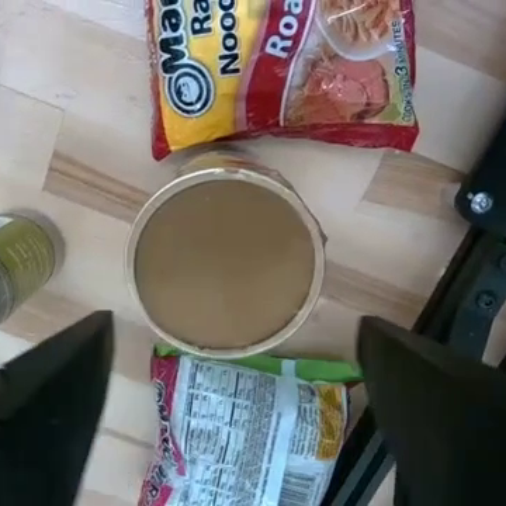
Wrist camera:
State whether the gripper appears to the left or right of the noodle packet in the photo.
Left.
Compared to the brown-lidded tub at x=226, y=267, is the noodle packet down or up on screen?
Up.
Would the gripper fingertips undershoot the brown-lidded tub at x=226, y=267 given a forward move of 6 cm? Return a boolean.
False
